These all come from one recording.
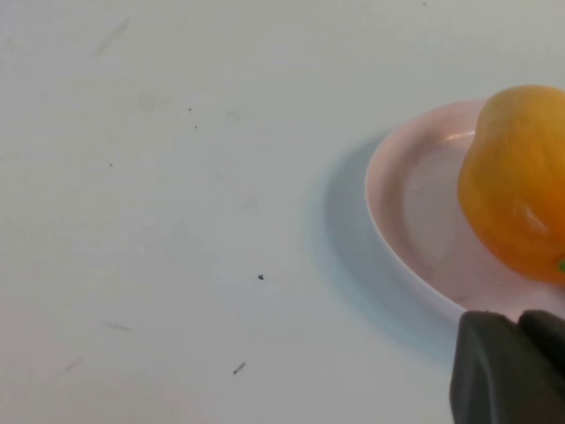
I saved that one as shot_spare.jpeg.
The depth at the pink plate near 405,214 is 328 millimetres.
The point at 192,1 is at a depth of 529 millimetres.
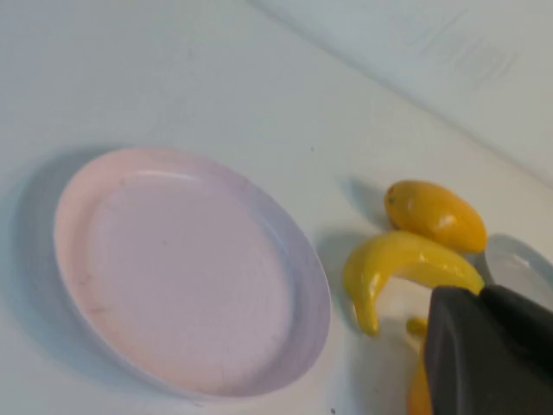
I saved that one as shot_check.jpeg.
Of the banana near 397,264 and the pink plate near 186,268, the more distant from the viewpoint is the banana.
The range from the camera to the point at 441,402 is 71 millimetres.
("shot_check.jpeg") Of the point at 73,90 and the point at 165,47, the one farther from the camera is the point at 165,47.
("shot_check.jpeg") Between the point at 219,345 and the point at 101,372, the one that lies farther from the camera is the point at 219,345.
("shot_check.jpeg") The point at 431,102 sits 849 millimetres from the camera.
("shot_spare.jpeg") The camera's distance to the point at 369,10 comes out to 520 millimetres.
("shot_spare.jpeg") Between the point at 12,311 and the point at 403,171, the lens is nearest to the point at 12,311.
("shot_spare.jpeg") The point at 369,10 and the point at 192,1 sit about 146 millimetres from each other.
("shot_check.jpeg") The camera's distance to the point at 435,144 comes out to 802 millimetres.
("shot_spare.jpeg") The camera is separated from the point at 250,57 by 458 millimetres.
